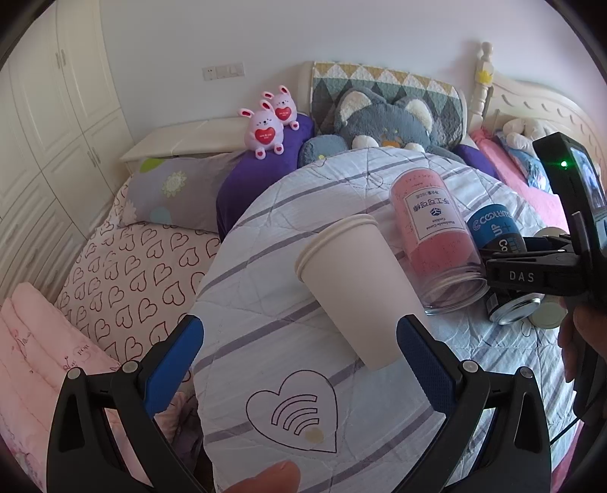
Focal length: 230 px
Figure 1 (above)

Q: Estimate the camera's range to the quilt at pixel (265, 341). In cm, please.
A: 16.7
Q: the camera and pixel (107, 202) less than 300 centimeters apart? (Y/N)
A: Y
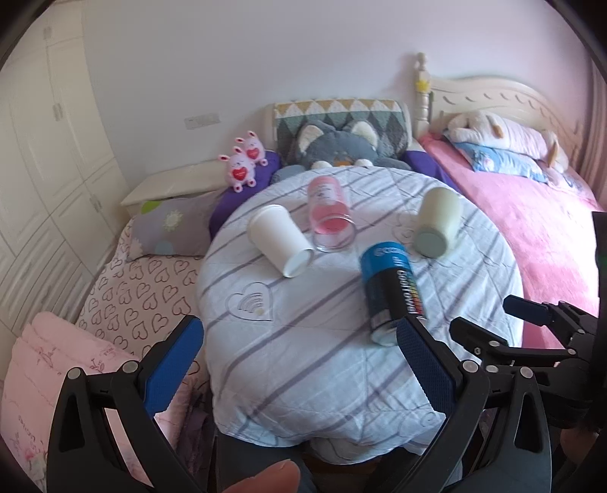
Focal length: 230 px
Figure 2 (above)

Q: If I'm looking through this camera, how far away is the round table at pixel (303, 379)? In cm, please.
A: 22.2
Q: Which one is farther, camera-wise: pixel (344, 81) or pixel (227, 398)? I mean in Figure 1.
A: pixel (344, 81)
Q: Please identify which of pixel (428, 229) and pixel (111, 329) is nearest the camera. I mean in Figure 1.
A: pixel (428, 229)
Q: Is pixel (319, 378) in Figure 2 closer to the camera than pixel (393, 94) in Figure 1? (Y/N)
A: Y
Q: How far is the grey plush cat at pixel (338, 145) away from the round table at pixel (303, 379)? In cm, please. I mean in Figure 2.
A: 94.4
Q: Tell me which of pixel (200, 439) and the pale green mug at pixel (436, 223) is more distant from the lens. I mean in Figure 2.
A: pixel (200, 439)
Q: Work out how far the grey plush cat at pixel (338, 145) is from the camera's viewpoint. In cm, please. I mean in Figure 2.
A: 93.9
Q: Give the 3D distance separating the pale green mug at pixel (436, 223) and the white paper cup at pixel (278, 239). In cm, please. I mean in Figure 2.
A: 22.5
